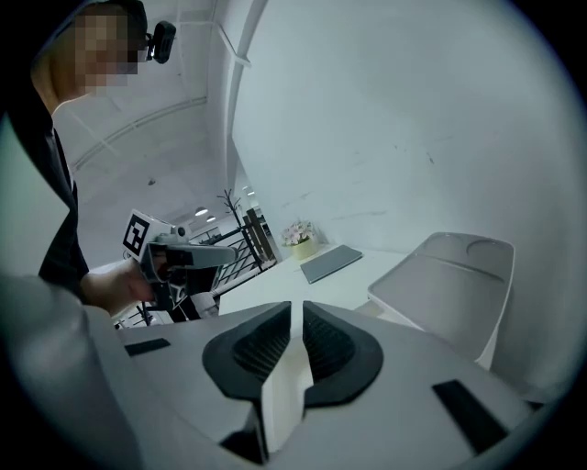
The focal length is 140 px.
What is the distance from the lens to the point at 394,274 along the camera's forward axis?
220 mm

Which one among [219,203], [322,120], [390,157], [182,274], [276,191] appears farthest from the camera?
[219,203]

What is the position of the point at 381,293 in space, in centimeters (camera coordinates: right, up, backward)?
(14.1, -9.8, -19.7)

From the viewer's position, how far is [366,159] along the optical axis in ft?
1.205

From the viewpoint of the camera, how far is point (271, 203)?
1.246 metres

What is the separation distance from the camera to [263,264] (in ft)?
9.659

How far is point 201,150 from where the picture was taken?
9.612ft

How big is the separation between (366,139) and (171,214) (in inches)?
269.26

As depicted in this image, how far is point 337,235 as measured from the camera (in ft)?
2.123

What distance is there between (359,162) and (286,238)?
421 mm

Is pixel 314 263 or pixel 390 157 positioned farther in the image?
pixel 314 263

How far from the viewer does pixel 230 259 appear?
184 millimetres

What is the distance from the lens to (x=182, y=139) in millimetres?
2220

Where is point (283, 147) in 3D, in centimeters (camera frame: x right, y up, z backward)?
(-6.6, 48.1, -69.9)

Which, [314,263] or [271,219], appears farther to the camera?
[271,219]

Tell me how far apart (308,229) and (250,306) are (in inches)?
16.09

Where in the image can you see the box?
[449,281]

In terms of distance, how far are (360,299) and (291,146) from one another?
2.364 feet
